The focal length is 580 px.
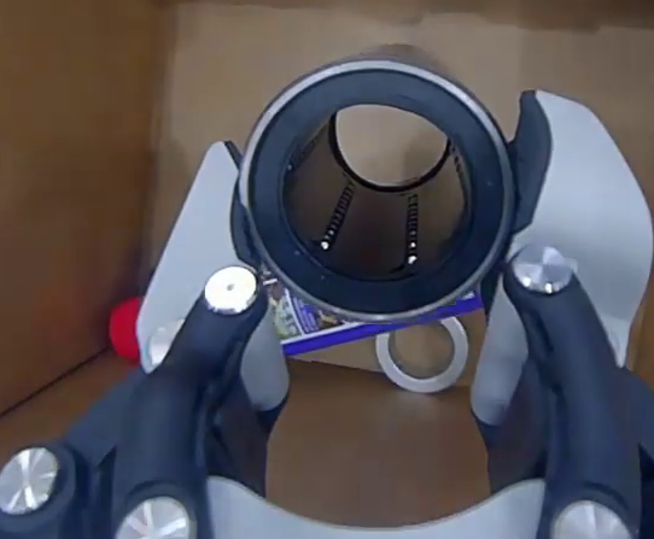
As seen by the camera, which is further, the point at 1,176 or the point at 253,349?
the point at 1,176

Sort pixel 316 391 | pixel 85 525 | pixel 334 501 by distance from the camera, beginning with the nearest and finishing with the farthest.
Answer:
pixel 85 525, pixel 334 501, pixel 316 391

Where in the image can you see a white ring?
(421,357)

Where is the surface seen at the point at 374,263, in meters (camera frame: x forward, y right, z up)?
(0.118, 0.008, 0.001)

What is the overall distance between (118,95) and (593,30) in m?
0.258

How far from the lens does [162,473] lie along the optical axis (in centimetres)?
7.2

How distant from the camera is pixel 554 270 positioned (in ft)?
0.281

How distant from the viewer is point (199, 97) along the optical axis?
33.5 centimetres

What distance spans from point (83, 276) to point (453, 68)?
22.2cm

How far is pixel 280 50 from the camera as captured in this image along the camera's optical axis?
1.038 ft

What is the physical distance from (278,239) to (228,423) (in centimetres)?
3.5

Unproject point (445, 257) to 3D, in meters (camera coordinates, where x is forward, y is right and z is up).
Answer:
(0.110, 0.021, 0.002)

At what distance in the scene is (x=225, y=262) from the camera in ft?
0.345

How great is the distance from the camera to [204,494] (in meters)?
0.071

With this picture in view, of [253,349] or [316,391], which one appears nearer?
[253,349]

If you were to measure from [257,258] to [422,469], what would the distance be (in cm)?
17.9

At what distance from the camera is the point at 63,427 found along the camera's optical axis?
0.274 meters

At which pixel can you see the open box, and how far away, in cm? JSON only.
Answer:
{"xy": [44, 113], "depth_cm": 27.0}

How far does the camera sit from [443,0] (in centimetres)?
28.7
